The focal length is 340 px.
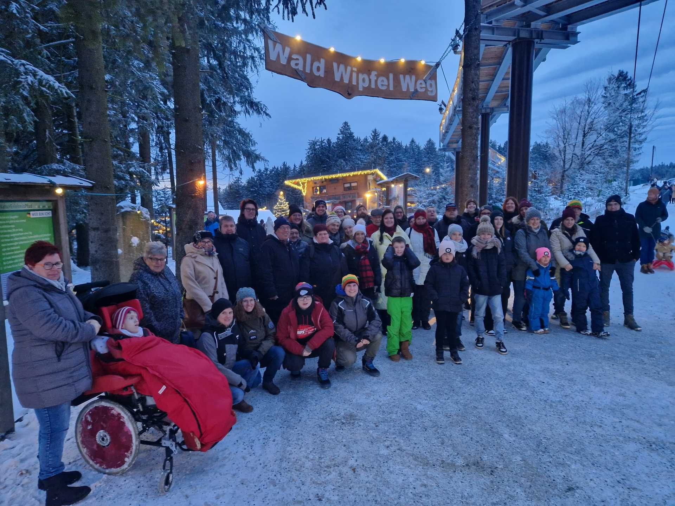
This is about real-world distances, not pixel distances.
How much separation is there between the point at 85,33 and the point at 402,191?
13932mm

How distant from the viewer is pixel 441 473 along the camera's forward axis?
8.95ft

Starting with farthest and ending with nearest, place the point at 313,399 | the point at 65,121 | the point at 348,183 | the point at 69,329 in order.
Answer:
1. the point at 348,183
2. the point at 65,121
3. the point at 313,399
4. the point at 69,329

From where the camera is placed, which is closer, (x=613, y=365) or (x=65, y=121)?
(x=613, y=365)

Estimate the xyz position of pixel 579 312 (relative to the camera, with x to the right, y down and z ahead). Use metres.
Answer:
(4.11, 1.02, 5.79)

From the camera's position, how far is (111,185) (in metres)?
6.28

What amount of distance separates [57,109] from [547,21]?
586 inches

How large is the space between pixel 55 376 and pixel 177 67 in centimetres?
563

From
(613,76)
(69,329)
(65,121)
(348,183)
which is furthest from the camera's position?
(348,183)

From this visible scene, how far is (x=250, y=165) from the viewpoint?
18125mm

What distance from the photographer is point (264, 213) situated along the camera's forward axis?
1602 inches

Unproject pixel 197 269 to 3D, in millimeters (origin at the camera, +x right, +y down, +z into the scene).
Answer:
(-1838, 219, 4465)

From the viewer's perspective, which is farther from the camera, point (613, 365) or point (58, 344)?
point (613, 365)

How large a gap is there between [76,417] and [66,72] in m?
9.56

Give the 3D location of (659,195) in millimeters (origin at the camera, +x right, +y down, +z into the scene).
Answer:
(7260, -1287, 7668)

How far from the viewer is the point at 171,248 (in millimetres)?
16766

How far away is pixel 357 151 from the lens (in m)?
60.6

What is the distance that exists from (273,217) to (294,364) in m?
35.7

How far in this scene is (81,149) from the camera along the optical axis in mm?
11484

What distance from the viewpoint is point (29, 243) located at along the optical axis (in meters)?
4.52

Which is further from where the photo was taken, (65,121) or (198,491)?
(65,121)

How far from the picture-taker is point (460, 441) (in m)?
3.11

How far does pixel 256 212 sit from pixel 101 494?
12.9 feet
